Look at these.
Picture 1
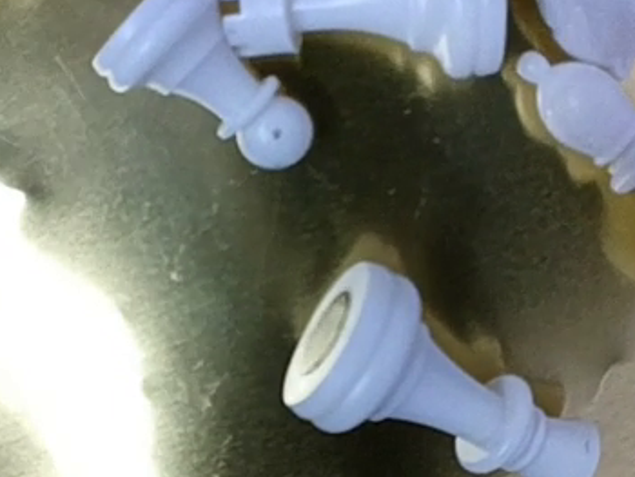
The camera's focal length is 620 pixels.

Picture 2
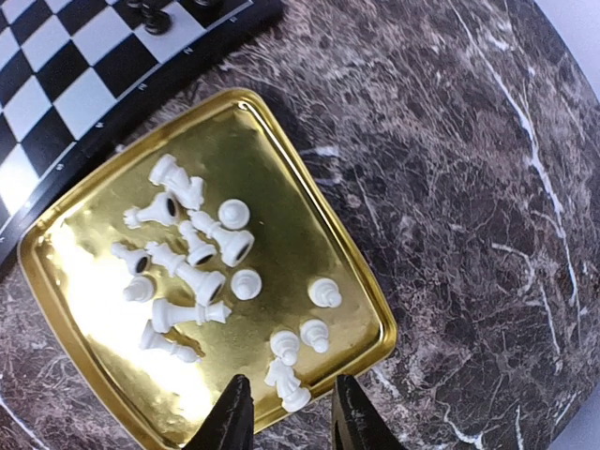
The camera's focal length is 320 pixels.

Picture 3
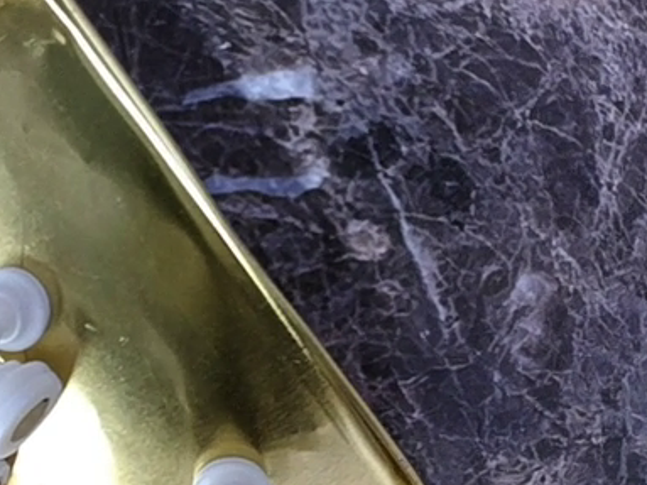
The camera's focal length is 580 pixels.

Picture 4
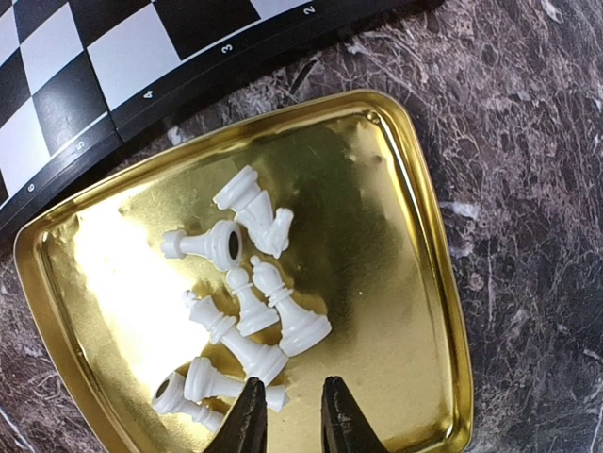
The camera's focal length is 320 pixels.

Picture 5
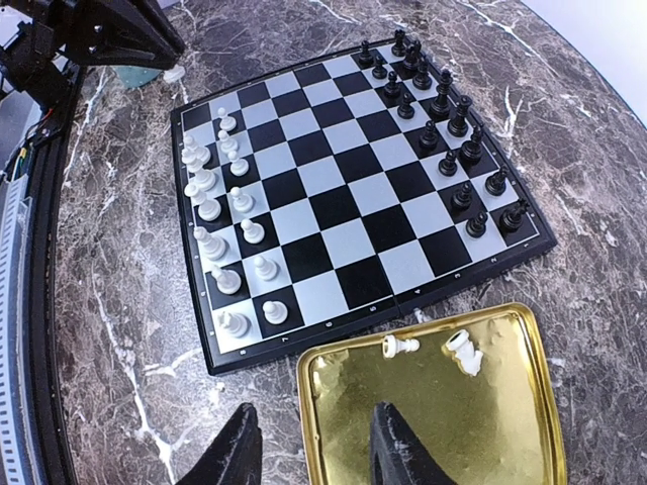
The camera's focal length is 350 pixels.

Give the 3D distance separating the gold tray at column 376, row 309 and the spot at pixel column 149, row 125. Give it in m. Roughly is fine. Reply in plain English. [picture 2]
Around 0.17 meters, point to point.

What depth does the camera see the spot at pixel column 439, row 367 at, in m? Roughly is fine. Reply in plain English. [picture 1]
Roughly 0.06 meters.

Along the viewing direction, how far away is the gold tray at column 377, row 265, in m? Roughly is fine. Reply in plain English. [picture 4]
Maybe 0.12 meters.

